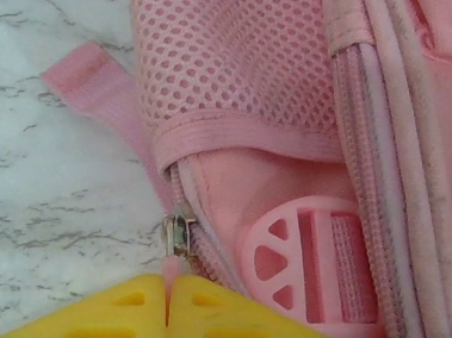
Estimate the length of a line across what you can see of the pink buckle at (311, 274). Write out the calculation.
True size ≈ 2.8 cm
Edge pixels: (248, 288), (367, 263)
Size in the image = √((367 − 248)² + (288 − 263)²) = 122 px
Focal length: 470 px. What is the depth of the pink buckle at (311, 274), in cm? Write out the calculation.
Distance from the camera = focal length × true size / size in the image = 470 × 2.8 / 122 = 10.8 cm
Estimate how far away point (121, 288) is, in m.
0.08
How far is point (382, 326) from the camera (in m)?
0.10
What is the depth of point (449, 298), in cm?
9.2
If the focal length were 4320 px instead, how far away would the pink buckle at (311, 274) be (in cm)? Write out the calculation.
Distance from the camera = focal length × true size / size in the image = 4320 × 2.8 / 122 = 99.1 cm
